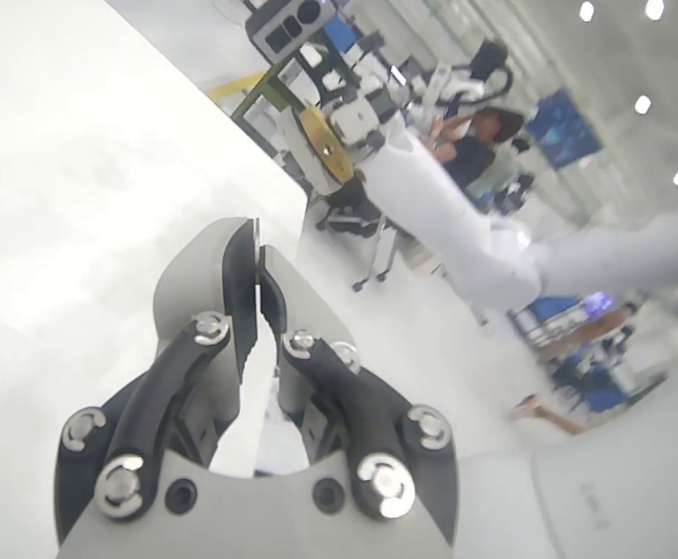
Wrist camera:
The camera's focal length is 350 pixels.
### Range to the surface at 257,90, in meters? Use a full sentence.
In camera coordinates, the surface at 257,90 has a depth of 1.634 meters.

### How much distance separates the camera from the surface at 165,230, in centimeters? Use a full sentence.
From the viewpoint of this photo, the surface at 165,230 is 34.6 centimeters away.

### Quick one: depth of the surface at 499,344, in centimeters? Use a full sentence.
The surface at 499,344 has a depth from the camera of 456.6 centimeters.

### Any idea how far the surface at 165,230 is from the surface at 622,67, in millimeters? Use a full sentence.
The segment joining the surface at 165,230 and the surface at 622,67 has a length of 5688 millimeters.

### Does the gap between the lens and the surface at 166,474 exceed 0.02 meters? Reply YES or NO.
YES

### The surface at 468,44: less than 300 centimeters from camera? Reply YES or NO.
NO

